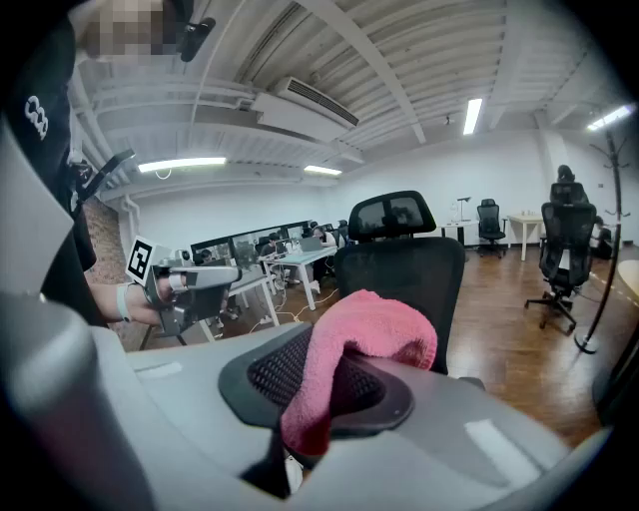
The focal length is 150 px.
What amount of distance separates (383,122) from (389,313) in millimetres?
3603

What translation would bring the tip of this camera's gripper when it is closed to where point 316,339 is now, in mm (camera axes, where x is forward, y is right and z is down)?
(-20, 4, 3)

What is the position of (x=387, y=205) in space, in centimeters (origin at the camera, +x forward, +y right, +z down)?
(54.4, 26.0, -18.0)

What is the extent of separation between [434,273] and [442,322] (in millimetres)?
172

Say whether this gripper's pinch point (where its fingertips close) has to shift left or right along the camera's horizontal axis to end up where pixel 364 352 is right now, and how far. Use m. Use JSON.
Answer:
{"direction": "right", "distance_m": 0.033}

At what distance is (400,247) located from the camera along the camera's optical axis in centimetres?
51.9

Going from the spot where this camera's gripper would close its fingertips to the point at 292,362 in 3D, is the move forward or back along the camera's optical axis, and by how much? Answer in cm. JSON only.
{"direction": "back", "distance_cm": 3.3}

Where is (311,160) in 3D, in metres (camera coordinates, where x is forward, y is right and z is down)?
(3.639, -0.259, -2.422)

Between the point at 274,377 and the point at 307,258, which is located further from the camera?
the point at 307,258

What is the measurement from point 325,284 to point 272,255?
1.122m

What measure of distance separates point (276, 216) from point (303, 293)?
237.1 cm

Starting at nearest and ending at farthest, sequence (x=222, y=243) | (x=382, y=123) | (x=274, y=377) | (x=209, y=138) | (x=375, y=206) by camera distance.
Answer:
(x=274, y=377)
(x=375, y=206)
(x=209, y=138)
(x=382, y=123)
(x=222, y=243)

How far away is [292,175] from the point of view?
3650 mm

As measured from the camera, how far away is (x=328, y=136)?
88.84 inches

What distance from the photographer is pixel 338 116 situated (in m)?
1.706

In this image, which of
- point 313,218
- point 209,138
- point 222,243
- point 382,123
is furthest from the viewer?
point 313,218

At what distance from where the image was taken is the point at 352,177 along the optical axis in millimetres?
4202

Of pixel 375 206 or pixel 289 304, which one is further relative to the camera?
pixel 289 304

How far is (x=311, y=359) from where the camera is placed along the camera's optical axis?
3.26 inches

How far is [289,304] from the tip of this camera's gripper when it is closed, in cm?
240.1

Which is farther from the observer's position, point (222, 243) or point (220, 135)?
point (222, 243)

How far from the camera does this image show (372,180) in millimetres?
3827

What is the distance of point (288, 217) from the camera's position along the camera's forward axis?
4.241 m

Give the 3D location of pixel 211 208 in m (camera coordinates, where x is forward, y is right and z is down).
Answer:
(2.818, -2.405, -0.950)

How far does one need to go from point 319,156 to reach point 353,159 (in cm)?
88.6

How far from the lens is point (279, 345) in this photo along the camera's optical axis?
0.067 m

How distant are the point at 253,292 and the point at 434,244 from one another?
3.387m
